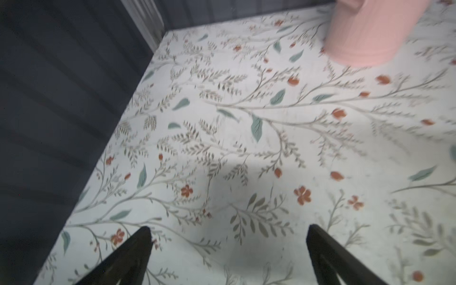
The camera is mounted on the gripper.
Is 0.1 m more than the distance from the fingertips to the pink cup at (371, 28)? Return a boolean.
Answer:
False
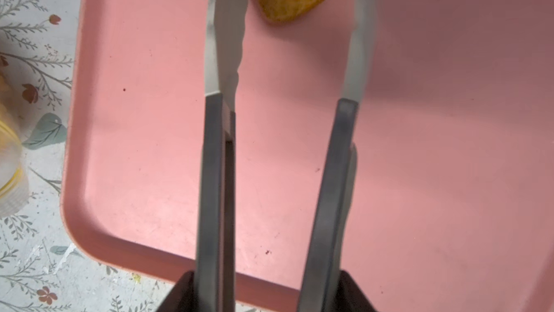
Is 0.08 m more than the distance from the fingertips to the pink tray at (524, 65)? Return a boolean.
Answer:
False
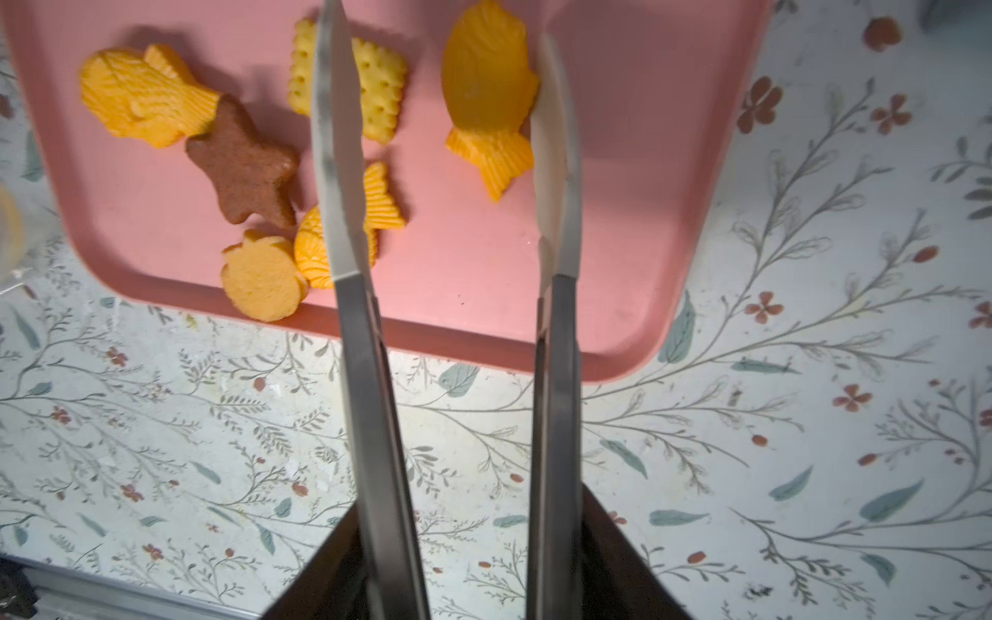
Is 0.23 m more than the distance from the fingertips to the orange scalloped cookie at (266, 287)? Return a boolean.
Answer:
True
